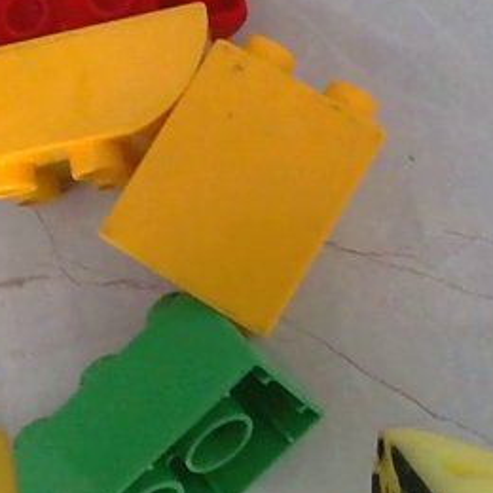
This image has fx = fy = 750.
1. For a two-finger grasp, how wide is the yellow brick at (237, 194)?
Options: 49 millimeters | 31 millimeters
31 millimeters
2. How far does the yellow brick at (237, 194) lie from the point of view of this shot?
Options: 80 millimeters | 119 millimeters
119 millimeters
